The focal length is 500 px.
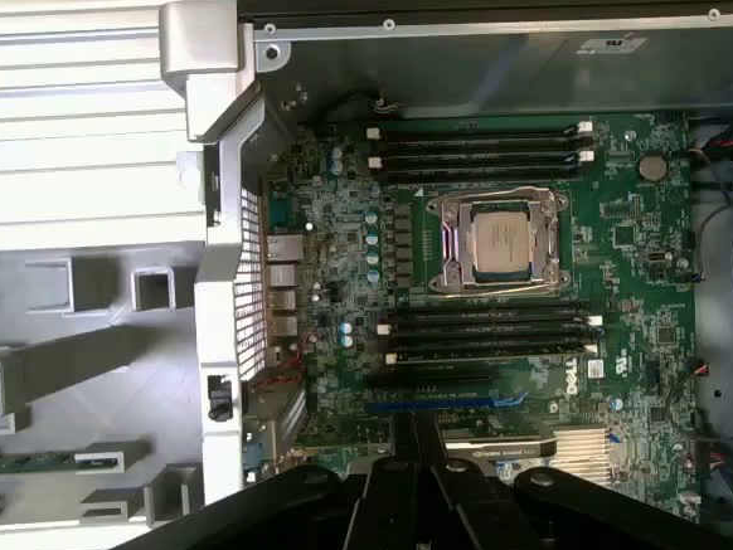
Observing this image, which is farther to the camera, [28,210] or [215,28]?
[28,210]

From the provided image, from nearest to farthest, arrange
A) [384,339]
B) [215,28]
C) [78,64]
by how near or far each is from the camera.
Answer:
1. [215,28]
2. [384,339]
3. [78,64]

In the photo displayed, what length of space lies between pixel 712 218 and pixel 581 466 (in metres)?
0.20

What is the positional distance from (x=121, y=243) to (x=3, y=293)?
96mm

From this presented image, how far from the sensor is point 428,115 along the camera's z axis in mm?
351

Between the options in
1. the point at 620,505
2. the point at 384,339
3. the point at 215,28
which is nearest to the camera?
the point at 620,505

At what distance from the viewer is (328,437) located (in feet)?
0.99

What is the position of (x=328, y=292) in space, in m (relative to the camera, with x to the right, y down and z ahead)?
(-0.027, 0.013, 0.354)

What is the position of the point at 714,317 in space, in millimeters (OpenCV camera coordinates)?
(252, 31, 349)

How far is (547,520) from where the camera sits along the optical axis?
0.09 metres

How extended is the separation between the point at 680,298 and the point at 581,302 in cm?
7.4

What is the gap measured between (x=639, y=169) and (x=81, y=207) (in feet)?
1.36

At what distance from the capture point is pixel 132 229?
1.250ft

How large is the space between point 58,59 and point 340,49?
11.17 inches

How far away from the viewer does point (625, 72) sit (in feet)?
0.91

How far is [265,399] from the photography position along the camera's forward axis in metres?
0.28

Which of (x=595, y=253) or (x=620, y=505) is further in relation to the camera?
(x=595, y=253)

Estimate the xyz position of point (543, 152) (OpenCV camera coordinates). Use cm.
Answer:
(12.6, -8.7, 35.1)

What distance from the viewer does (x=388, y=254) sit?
355 mm

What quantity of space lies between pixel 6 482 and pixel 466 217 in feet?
1.30

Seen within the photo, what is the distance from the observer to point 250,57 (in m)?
0.21

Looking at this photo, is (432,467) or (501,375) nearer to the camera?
(432,467)

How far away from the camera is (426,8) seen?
0.680 ft
